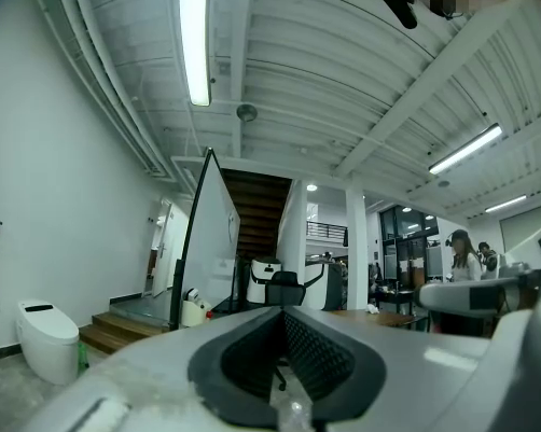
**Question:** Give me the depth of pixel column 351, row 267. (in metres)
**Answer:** 2.240 metres

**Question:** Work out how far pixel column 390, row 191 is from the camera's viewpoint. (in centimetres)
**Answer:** 272.4 centimetres

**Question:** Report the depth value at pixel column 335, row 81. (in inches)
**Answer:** 49.8 inches

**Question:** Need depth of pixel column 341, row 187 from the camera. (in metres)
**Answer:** 2.631 metres

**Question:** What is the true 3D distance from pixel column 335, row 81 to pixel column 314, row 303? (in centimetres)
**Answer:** 286.2 centimetres

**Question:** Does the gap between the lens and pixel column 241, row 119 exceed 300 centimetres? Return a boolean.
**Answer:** False

